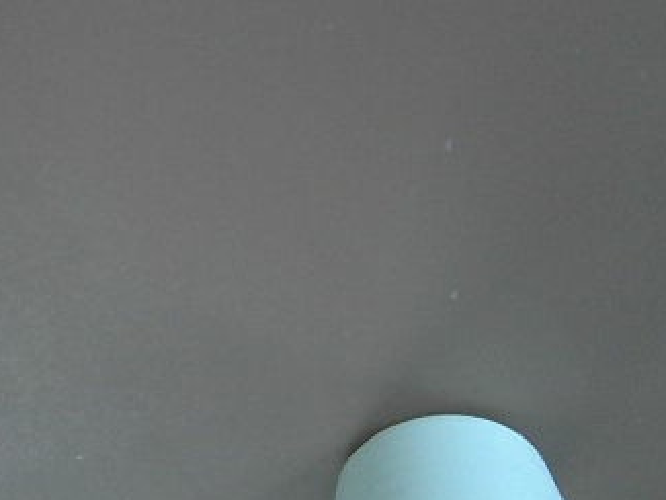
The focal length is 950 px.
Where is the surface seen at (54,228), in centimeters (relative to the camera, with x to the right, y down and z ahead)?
(-6.6, -0.5, 21.9)

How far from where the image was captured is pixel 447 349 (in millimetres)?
245

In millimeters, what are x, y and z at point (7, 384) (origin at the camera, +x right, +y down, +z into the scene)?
(-87, 36, 246)

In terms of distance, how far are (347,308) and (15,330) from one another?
85mm

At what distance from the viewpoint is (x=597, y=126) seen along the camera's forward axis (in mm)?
212

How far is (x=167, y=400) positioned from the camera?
25.1 centimetres

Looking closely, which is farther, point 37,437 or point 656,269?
point 37,437

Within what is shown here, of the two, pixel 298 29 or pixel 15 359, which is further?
pixel 15 359

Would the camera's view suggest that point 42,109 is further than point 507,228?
No

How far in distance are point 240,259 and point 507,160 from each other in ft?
0.21

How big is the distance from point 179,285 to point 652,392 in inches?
4.93

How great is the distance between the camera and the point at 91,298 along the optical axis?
9.10 inches

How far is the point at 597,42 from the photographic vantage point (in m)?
0.20

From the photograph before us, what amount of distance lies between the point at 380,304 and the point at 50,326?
0.08m

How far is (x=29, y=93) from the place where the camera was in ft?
0.66

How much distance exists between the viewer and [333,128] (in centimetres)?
20.9

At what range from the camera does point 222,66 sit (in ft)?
0.65

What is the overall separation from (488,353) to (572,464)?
0.05 meters

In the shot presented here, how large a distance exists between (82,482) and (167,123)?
0.12 m

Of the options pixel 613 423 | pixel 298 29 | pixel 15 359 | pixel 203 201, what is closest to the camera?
pixel 298 29

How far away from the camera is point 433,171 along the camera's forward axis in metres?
0.22

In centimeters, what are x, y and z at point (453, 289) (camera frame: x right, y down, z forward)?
(2.9, 1.0, 23.5)

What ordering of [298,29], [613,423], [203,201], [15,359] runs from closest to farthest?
1. [298,29]
2. [203,201]
3. [15,359]
4. [613,423]
